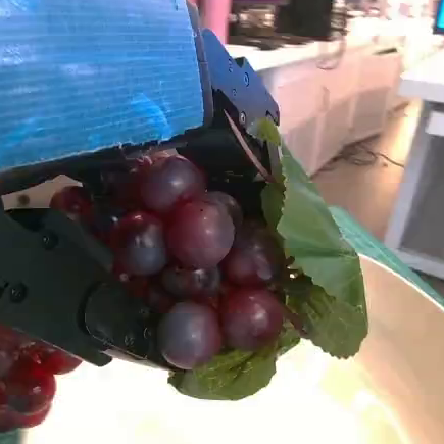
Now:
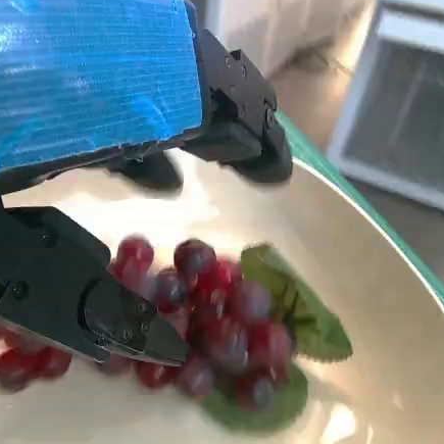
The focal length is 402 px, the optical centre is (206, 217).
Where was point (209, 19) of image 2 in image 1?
hidden
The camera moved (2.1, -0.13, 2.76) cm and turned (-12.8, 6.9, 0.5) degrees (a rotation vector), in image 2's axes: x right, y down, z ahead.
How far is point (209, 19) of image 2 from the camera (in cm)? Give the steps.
In image 1: hidden, so can't triangulate
Depth by eye ≈ 188.1 cm
